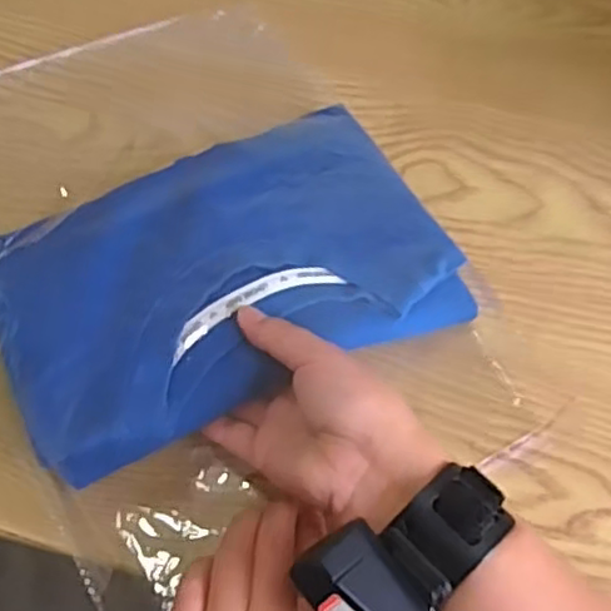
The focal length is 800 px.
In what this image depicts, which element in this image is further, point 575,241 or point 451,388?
point 575,241

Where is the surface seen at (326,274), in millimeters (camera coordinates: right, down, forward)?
(10, -16, 429)

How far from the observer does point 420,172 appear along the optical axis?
0.527 m

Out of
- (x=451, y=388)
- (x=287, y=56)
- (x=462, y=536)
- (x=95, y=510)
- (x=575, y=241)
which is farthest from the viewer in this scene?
(x=287, y=56)

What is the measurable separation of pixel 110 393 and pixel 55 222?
122mm

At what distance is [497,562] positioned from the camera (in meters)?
0.310

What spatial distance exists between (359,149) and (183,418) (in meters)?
0.197

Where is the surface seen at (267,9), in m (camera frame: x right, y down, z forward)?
(-0.029, -0.216, 0.597)

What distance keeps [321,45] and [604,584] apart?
0.394m

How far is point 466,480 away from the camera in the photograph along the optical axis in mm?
329

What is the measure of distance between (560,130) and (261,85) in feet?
0.672

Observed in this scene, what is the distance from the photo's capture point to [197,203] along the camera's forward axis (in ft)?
1.472

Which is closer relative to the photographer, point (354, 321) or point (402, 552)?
point (402, 552)

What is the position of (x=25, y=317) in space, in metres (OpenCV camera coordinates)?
(-0.146, 0.007, 0.408)

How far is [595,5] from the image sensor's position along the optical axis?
0.621 meters

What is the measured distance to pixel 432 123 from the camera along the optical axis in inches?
21.68

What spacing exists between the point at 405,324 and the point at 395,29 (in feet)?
0.888

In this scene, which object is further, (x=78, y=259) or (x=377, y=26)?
(x=377, y=26)

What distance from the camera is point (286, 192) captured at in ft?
1.483

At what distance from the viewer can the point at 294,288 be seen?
419mm

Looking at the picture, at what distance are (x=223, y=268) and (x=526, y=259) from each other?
0.194 metres

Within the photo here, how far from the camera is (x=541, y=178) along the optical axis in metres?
0.530

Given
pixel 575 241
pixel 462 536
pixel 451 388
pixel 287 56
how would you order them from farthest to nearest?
pixel 287 56, pixel 575 241, pixel 451 388, pixel 462 536
